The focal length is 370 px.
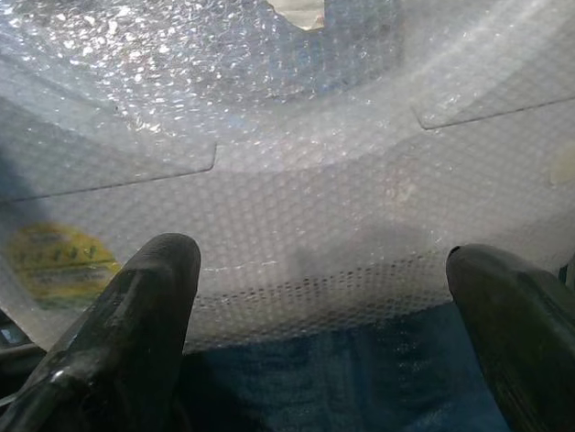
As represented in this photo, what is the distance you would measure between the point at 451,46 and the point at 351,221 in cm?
13.6

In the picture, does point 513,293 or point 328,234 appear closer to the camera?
point 513,293

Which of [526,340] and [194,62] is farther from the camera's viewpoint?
[194,62]

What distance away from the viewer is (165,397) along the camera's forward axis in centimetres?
7.3

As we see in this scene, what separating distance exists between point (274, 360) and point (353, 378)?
3.41 inches

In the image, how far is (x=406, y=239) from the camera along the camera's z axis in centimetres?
30.1

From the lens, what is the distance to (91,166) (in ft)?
0.793

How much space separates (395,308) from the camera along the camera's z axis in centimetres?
34.9

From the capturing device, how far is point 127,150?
23.9 cm

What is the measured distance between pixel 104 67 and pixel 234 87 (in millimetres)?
77

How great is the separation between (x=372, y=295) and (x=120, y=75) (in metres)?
0.258

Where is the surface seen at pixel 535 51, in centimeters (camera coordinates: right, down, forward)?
(16.4, -10.8, 24.0)

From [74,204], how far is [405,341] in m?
0.320

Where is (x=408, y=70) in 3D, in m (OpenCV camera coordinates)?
(0.080, -0.096, 0.242)

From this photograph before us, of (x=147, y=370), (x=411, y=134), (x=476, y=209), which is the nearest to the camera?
(x=147, y=370)

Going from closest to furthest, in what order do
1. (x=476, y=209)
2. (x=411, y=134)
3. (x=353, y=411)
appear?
(x=411, y=134) < (x=476, y=209) < (x=353, y=411)

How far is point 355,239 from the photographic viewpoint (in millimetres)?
290

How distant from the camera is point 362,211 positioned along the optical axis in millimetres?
278

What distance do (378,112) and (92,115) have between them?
0.183m

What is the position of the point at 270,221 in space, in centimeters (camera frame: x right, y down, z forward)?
(-1.2, 0.4, 27.0)

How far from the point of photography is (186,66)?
0.730ft

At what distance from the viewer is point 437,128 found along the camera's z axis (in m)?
0.258

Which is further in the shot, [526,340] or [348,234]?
[348,234]
